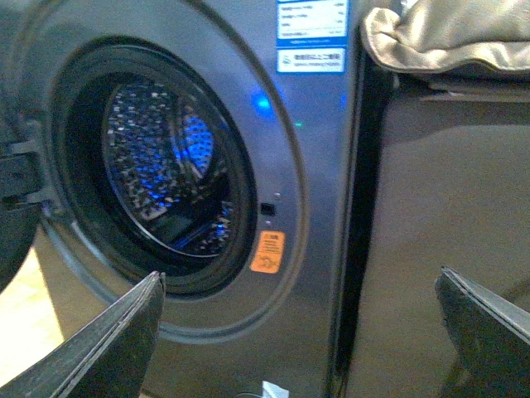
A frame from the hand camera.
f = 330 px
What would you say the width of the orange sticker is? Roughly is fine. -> ~3 cm
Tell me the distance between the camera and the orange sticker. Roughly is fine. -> ~41 cm
